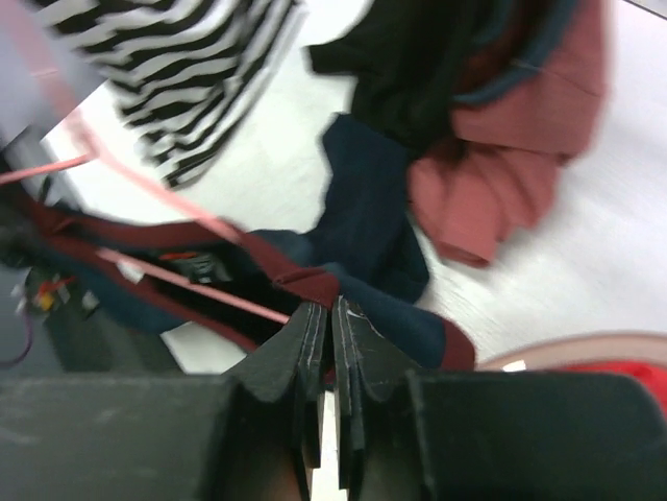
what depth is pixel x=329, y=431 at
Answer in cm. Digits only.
43
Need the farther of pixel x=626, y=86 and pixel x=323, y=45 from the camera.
pixel x=323, y=45
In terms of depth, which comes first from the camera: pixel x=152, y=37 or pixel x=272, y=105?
pixel x=152, y=37
